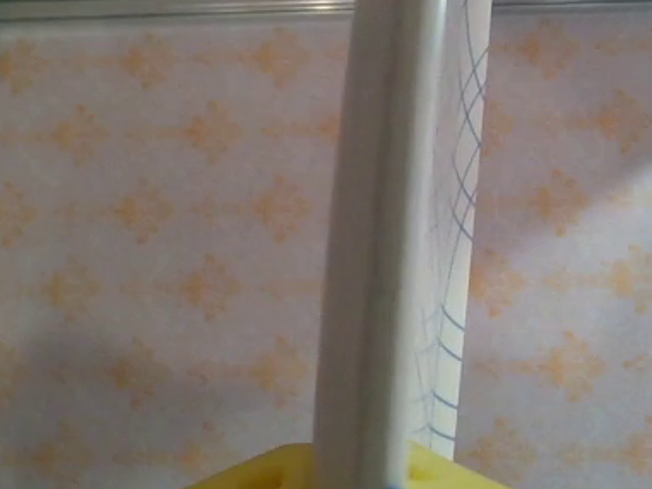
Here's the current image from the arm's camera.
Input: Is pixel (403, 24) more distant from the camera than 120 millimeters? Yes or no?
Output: no
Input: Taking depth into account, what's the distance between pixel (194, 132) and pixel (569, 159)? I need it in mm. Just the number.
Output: 335
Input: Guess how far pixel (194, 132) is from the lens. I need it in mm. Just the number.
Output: 610
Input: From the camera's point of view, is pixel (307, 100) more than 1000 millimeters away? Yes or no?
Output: no
